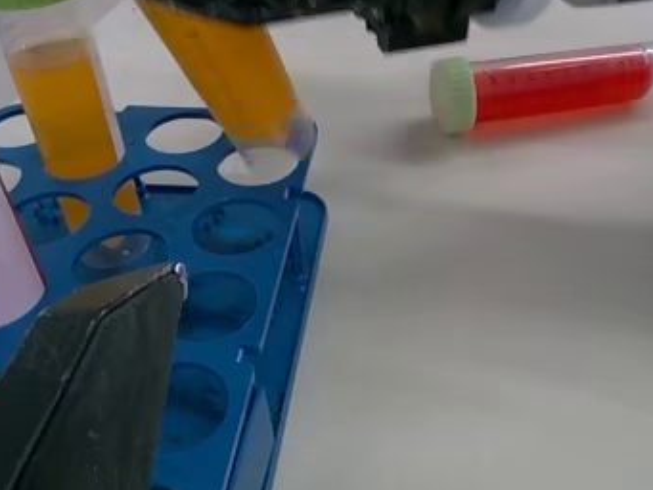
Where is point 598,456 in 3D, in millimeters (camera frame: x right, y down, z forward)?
(81, 63, 220)

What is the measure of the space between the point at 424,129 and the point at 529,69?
0.184 ft

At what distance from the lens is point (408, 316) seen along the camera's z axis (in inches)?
10.74

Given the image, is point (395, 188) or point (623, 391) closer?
point (623, 391)

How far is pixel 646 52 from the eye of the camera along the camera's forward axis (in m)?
0.355

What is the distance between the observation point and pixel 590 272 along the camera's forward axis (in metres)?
0.281

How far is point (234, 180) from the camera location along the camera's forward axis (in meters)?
0.266

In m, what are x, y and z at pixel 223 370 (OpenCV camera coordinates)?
(-0.027, 0.034, 0.205)

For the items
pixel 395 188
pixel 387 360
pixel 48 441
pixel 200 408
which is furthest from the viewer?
pixel 395 188

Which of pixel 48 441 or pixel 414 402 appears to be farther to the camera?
pixel 414 402

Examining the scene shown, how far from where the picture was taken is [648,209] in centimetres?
30.6

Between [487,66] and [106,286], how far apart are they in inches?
11.30

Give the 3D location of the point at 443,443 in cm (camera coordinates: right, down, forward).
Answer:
(3.6, 6.1, 23.0)

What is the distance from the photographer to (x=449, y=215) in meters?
0.315

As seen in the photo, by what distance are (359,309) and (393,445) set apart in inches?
2.42

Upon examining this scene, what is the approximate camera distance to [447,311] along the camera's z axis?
0.896 ft

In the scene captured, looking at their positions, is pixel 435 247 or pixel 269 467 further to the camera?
pixel 435 247

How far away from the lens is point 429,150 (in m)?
0.352

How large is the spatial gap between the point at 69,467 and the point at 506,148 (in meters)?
0.307

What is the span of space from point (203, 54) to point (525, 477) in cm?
15.8

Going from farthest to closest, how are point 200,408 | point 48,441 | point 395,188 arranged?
point 395,188 → point 200,408 → point 48,441

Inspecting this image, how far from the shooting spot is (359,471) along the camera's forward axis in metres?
0.226

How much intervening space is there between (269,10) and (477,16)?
2.39 inches
